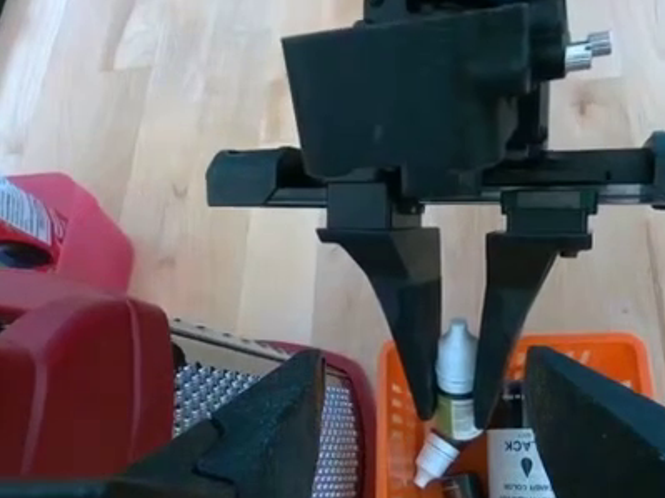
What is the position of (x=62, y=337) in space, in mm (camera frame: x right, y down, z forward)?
(-51, 17, 104)

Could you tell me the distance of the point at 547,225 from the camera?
151 mm

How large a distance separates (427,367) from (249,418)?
12.4 centimetres

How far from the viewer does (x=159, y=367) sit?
126 mm

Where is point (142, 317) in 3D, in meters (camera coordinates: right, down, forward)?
(-0.043, 0.016, 0.127)

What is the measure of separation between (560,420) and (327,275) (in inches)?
9.55

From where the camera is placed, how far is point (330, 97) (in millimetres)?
125

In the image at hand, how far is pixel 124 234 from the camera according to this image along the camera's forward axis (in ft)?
1.18

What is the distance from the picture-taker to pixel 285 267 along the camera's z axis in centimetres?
33.3

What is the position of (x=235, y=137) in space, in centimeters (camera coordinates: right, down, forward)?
(-6.6, -7.6, 38.1)

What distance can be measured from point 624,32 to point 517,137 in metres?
0.24

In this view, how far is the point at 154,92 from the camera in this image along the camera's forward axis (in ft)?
1.37

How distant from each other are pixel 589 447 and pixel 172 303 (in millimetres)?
300

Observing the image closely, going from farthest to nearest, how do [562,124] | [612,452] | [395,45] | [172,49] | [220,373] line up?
[172,49] > [562,124] > [220,373] > [395,45] > [612,452]

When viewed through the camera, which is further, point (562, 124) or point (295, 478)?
point (562, 124)

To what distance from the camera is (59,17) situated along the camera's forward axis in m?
0.48

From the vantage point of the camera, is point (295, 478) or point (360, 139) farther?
point (360, 139)

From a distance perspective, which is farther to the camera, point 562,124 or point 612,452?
point 562,124

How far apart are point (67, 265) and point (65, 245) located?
0.035 feet

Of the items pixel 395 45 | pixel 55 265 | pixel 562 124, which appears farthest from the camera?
pixel 562 124

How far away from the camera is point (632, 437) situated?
2.56 inches

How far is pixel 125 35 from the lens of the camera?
44.9cm

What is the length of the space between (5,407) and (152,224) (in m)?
0.29
